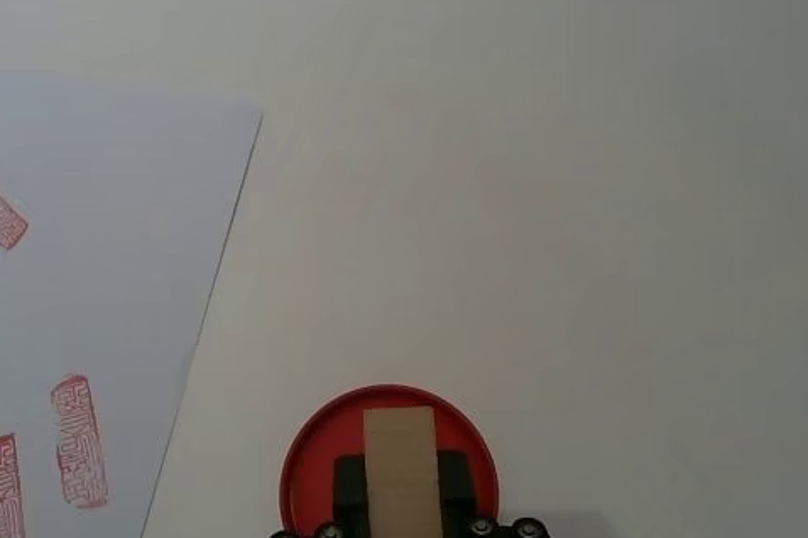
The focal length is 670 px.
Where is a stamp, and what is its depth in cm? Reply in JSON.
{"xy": [399, 508], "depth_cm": 15.8}
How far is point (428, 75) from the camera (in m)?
0.269
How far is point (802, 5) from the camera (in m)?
0.290
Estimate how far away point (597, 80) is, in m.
0.271
